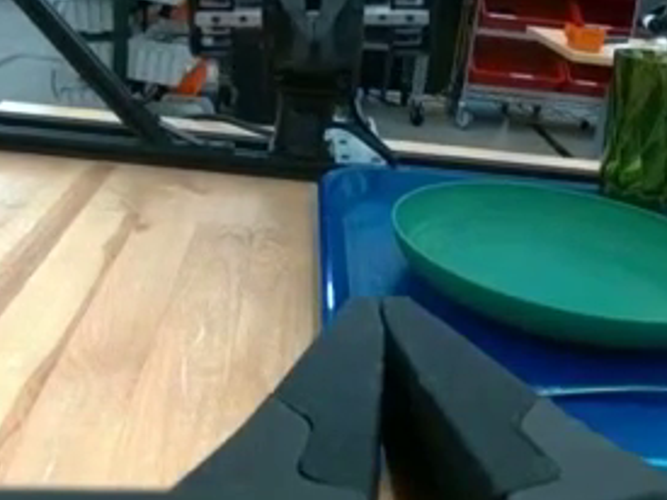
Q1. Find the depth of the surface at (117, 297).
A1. around 0.494 m

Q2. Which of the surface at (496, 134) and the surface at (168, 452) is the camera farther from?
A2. the surface at (496, 134)

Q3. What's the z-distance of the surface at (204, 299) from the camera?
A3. around 0.505 m

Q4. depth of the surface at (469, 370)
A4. around 0.081 m

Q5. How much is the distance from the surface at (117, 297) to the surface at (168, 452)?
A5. around 0.155 m

